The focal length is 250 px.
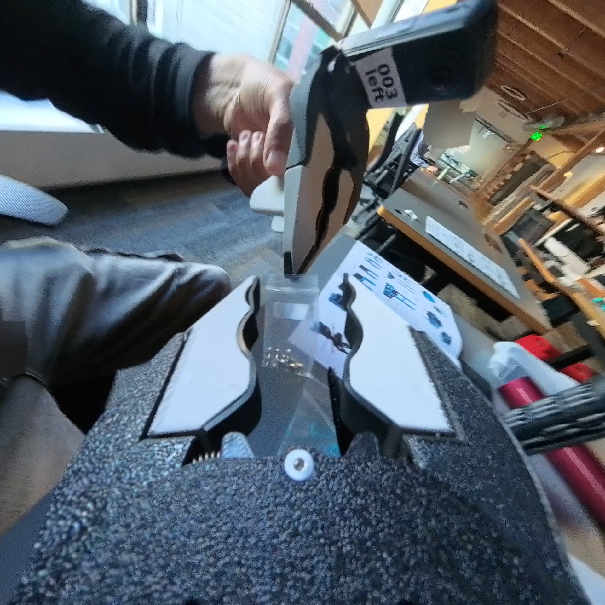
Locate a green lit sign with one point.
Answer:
(537, 135)

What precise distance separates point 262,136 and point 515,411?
0.44 meters

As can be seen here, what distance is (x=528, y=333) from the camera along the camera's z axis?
237.0cm

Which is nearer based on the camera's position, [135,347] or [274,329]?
[274,329]

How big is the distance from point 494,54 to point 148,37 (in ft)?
0.97

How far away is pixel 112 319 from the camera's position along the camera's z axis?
396 mm

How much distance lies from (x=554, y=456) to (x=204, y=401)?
1.907 feet

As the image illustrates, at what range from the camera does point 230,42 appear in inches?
71.13

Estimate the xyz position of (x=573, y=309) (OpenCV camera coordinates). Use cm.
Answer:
(225.0, 6.1, 210.7)

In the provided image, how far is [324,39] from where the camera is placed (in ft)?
8.56

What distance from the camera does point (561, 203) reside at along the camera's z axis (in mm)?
2986

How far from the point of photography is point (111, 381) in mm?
465

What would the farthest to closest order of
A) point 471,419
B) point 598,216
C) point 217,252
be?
point 598,216
point 217,252
point 471,419

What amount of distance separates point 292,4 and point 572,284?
3.19 meters

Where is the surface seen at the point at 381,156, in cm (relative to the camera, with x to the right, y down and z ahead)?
(79.9, -148.1, 257.9)

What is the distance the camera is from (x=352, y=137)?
185 mm

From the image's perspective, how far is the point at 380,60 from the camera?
170mm

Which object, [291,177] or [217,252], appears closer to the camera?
[291,177]
